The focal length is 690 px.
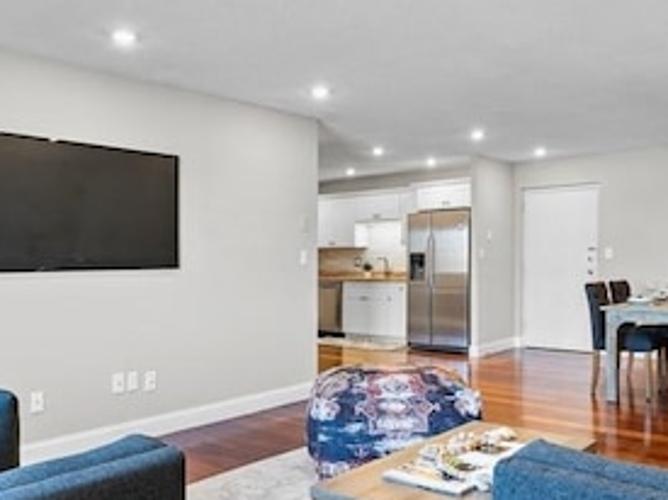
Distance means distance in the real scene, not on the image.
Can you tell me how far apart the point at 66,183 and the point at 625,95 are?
152 inches

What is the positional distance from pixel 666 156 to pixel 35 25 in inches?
246

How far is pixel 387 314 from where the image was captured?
358 inches

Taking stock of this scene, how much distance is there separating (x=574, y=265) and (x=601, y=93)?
11.6 ft

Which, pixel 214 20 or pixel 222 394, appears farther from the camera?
pixel 222 394

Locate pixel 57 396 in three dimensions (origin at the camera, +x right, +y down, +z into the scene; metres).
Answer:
(-1.61, 0.87, 4.02)

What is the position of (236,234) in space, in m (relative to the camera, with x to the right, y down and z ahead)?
(-0.71, -0.11, 5.09)

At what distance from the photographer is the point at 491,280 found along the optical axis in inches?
317

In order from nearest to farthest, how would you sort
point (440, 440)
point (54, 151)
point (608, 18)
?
point (440, 440) → point (608, 18) → point (54, 151)

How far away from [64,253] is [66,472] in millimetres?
3120

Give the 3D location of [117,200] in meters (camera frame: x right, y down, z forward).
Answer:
(-1.34, -0.30, 4.34)

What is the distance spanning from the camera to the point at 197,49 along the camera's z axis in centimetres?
388

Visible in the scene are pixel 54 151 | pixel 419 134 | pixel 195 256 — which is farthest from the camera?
pixel 419 134

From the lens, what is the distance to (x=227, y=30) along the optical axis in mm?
3569

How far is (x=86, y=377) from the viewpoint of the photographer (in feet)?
13.7

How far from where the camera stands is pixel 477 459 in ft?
7.73

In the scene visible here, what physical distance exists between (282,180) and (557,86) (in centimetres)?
215

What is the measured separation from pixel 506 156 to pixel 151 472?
23.6 feet

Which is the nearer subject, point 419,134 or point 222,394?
point 222,394

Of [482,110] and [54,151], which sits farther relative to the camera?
[482,110]

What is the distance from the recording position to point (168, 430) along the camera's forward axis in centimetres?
455

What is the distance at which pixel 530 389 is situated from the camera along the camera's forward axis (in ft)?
19.1

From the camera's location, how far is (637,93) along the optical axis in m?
4.91
